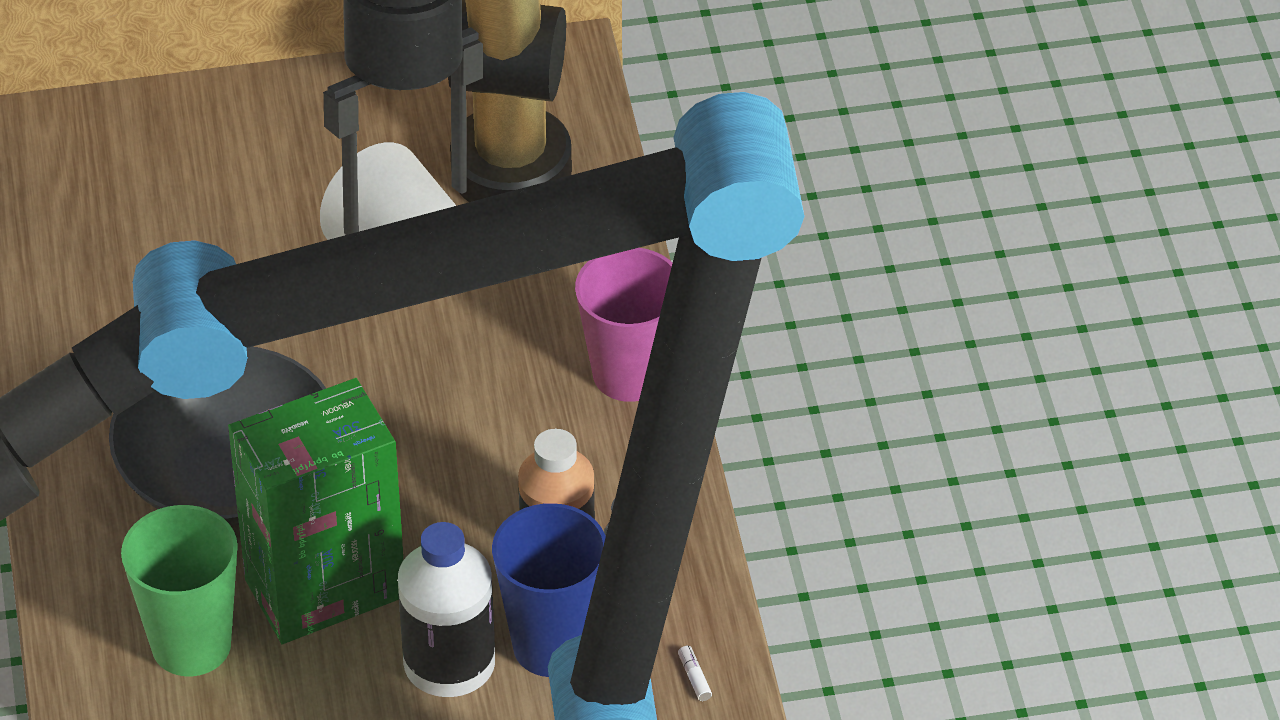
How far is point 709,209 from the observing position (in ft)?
8.41

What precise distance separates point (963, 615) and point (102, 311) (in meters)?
1.19

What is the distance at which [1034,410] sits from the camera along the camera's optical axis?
448.1 centimetres

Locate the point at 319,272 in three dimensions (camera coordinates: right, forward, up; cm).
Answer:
(-19.3, 269.8, 5.3)

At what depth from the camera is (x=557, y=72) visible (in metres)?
3.41

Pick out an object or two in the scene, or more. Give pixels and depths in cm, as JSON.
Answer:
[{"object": "battery", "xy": [694, 673], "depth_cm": 316.5}]

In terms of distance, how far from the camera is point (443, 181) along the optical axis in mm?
3501

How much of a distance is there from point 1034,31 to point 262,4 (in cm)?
148.9

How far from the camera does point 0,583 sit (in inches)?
170.75

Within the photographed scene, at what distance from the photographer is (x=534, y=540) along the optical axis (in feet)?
10.35

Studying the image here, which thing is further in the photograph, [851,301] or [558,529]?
[851,301]

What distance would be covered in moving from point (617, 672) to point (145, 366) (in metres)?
0.38

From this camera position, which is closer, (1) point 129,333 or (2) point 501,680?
(1) point 129,333

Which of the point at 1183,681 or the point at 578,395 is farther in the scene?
the point at 1183,681

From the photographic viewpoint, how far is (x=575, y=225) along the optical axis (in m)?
2.62

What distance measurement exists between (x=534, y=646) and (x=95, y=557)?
34.3 cm

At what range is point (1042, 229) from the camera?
4.65m

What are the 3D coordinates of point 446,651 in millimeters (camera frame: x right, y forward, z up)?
(-135, 3125, -204)
